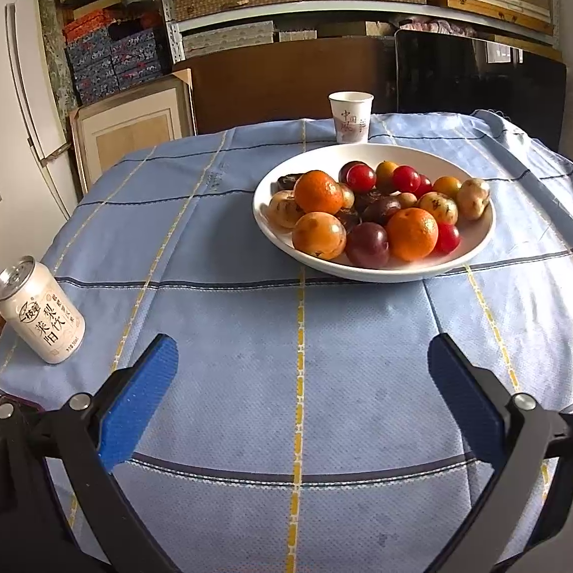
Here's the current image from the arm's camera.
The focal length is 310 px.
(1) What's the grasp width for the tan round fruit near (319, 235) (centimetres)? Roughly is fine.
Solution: About 4 centimetres.
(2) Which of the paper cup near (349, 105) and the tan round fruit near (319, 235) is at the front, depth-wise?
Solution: The tan round fruit.
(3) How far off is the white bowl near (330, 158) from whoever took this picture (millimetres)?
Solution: About 402 millimetres.
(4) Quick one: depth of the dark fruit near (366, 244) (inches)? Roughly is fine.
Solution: About 10 inches.
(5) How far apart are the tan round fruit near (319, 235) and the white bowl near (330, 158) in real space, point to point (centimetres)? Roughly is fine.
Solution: About 20 centimetres.
